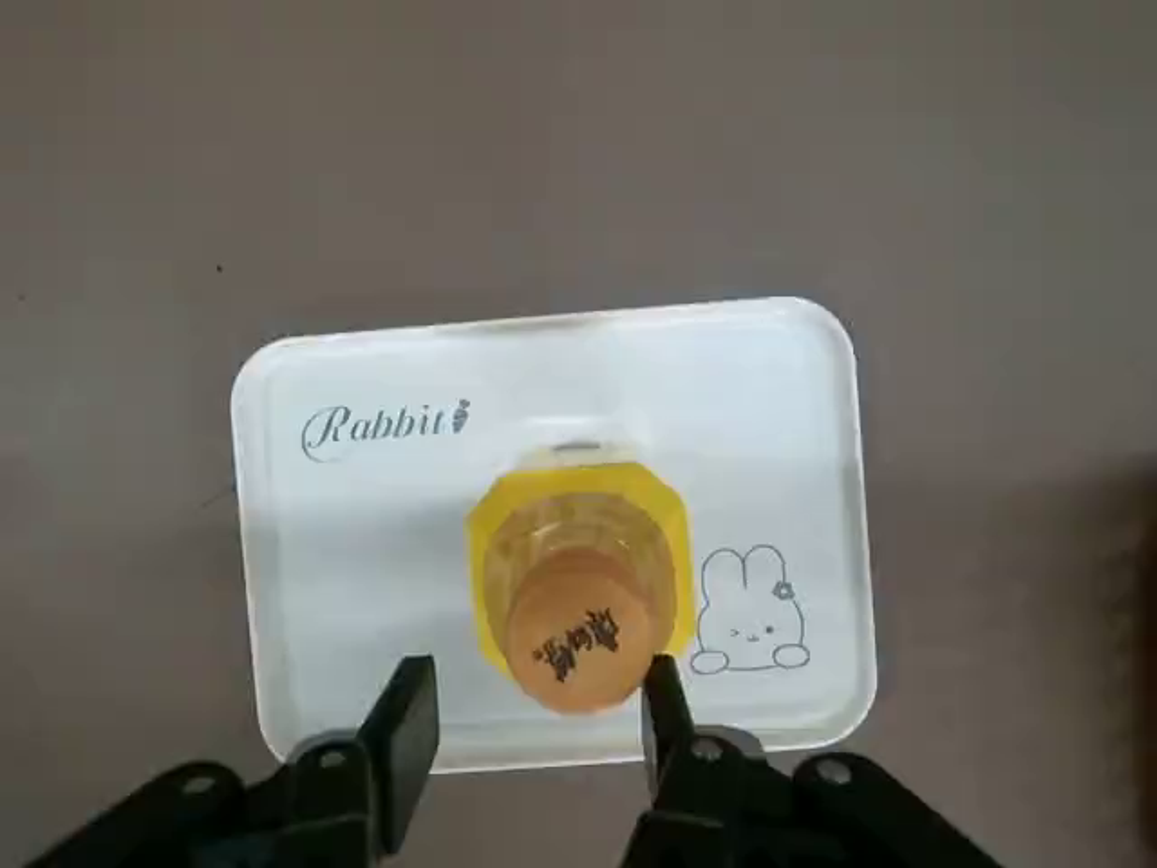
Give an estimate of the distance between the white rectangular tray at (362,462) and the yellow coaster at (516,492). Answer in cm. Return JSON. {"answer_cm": 19.2}
